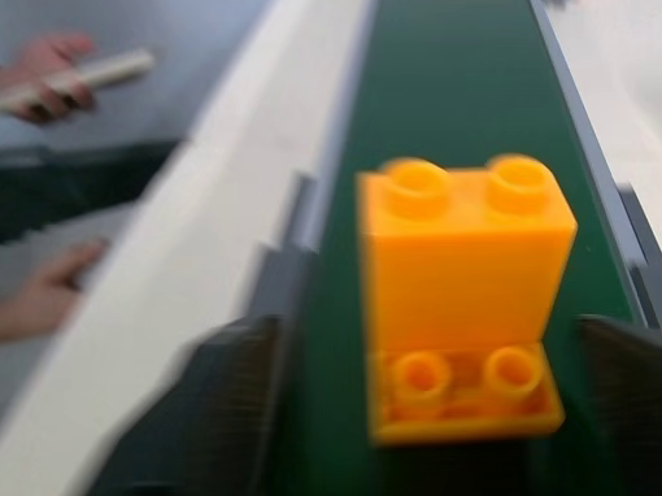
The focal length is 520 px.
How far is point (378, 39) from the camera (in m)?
0.219
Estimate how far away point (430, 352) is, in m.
0.091
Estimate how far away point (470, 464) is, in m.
0.092
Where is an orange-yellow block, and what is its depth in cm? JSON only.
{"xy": [464, 294], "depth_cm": 8.3}
